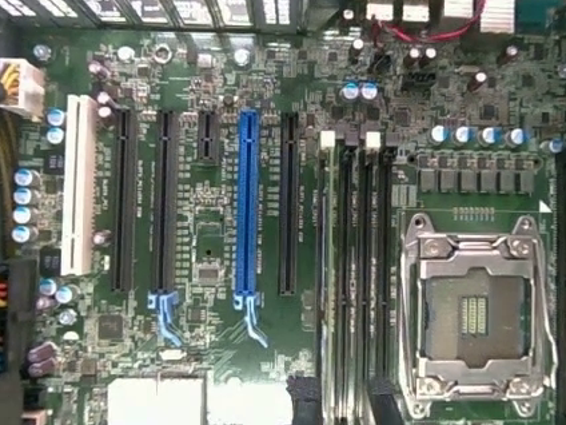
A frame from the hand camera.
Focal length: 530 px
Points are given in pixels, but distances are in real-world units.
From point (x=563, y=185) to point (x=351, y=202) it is 11.2 centimetres.
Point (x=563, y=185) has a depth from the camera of 26.5 centimetres.
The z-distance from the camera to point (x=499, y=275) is 26.3 centimetres.
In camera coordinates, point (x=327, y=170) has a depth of 26.5 centimetres.
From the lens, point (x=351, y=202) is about 26.7 centimetres away.
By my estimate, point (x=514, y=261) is 25.9 centimetres from the camera.
